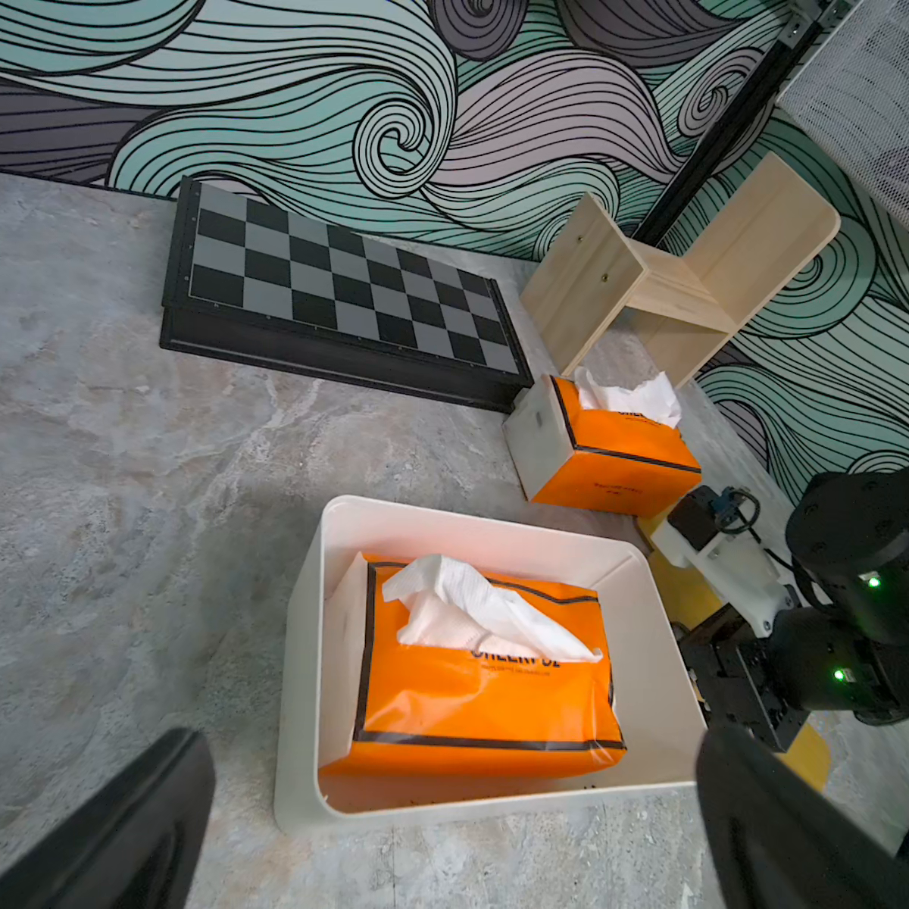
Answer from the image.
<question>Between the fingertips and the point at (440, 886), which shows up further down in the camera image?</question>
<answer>The point at (440, 886) is further down in the camera image.</answer>
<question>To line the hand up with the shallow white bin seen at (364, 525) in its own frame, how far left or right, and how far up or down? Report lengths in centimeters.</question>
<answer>Go 5 cm to the left and 6 cm down.</answer>
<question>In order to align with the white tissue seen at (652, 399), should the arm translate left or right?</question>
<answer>Should be right.</answer>
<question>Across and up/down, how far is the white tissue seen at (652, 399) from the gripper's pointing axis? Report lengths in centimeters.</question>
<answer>To line the gripper up with the white tissue seen at (652, 399) in its own frame, it should move 18 cm to the right and 7 cm down.</answer>
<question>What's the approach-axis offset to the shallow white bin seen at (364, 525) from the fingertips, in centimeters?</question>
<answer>16 cm or so.</answer>
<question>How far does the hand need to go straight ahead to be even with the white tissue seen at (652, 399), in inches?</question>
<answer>14 in or so.</answer>
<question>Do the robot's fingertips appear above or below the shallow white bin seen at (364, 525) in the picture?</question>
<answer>In the picture, the robot's fingertips are below the shallow white bin seen at (364, 525).</answer>
